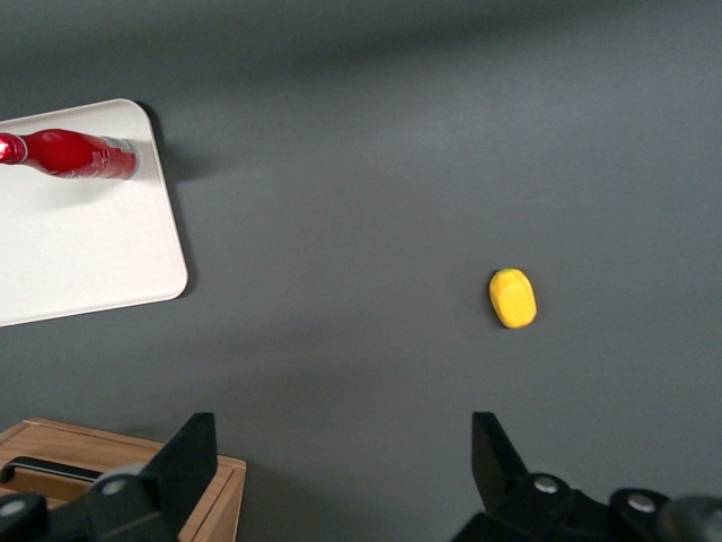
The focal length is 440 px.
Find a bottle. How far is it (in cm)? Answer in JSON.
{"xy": [70, 155], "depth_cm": 44.3}
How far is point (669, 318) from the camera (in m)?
0.59
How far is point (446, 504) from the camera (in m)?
0.65
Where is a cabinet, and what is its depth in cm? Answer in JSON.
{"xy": [102, 465], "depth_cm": 56.6}
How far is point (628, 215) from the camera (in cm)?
56.7
